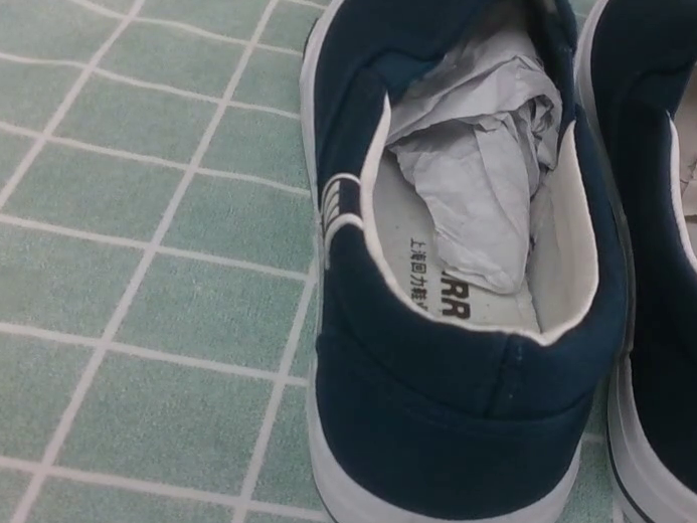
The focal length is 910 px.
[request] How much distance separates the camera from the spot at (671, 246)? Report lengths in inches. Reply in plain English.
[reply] The spot at (671, 246) sits 8.6 inches from the camera.
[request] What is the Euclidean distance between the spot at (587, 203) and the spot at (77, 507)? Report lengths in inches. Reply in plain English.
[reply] The direct distance between the spot at (587, 203) and the spot at (77, 507) works out to 5.6 inches.
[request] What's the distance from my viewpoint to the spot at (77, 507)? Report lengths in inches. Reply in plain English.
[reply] The spot at (77, 507) lies at roughly 8.8 inches from the camera.
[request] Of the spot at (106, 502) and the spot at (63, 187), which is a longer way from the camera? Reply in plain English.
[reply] For the spot at (106, 502) versus the spot at (63, 187), the deeper object is the spot at (63, 187).
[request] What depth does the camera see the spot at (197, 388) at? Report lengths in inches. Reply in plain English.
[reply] The spot at (197, 388) has a depth from the camera of 9.9 inches.
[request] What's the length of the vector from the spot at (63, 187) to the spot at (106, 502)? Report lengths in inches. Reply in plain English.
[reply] Measured in 3D, the distance from the spot at (63, 187) to the spot at (106, 502) is 4.5 inches.
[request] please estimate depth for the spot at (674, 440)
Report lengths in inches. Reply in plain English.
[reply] The spot at (674, 440) is at a depth of 8.3 inches.
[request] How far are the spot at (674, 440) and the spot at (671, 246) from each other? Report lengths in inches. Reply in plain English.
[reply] The distance from the spot at (674, 440) to the spot at (671, 246) is 1.9 inches.
